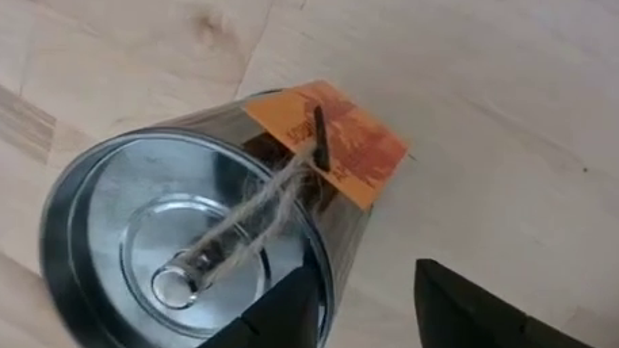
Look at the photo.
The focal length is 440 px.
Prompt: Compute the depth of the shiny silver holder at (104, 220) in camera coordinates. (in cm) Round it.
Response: The depth of the shiny silver holder at (104, 220) is 11 cm.

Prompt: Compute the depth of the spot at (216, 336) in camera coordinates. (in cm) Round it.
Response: The depth of the spot at (216, 336) is 7 cm.

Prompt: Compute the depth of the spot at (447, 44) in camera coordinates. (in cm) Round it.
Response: The depth of the spot at (447, 44) is 16 cm.

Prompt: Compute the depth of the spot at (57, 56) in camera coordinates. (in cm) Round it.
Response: The depth of the spot at (57, 56) is 20 cm.

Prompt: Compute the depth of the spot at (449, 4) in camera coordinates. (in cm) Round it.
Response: The depth of the spot at (449, 4) is 15 cm.

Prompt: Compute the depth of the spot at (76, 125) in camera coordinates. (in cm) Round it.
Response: The depth of the spot at (76, 125) is 21 cm.

